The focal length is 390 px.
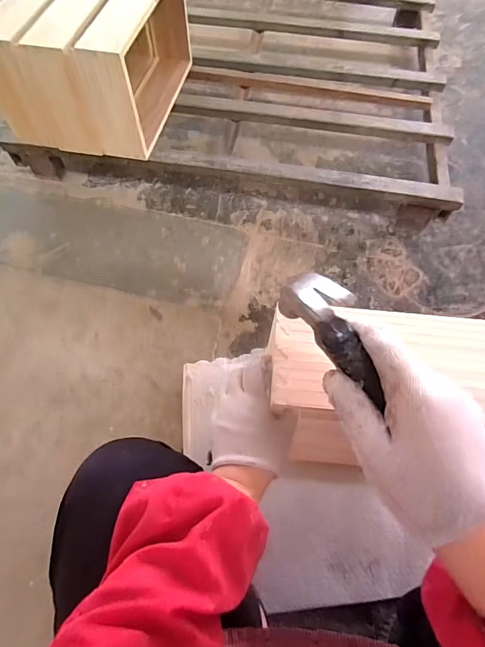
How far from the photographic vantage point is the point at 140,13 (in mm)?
815

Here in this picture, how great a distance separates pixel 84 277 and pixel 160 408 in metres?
0.389

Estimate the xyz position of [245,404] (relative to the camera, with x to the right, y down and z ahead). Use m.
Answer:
(0.003, 0.084, 0.416)

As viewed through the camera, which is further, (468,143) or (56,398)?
(468,143)

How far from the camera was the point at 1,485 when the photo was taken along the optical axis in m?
0.752

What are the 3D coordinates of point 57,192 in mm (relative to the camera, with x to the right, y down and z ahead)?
(-533, -380, 1106)

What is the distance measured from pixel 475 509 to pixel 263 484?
0.697ft

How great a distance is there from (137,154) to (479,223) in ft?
3.076

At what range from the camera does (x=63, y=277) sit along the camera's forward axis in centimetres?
96.9

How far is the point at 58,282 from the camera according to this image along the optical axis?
3.155 ft

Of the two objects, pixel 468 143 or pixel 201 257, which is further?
pixel 468 143

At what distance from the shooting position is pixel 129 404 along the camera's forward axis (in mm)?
836

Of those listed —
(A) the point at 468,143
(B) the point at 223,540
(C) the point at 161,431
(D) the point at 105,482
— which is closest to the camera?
(B) the point at 223,540

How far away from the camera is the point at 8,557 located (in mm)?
698

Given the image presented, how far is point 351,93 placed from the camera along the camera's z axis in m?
1.164

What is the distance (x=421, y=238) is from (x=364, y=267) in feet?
0.640

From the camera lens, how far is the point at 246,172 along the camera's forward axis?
3.148 ft

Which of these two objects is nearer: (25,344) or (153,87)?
(25,344)

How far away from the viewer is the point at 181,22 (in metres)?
1.029

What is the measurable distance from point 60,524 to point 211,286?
25.06 inches

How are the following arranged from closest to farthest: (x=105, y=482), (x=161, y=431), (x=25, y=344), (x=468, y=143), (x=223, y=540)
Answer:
1. (x=223, y=540)
2. (x=105, y=482)
3. (x=161, y=431)
4. (x=25, y=344)
5. (x=468, y=143)

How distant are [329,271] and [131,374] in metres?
0.540

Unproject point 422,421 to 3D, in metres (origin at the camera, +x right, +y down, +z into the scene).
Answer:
(0.105, 0.057, 0.231)
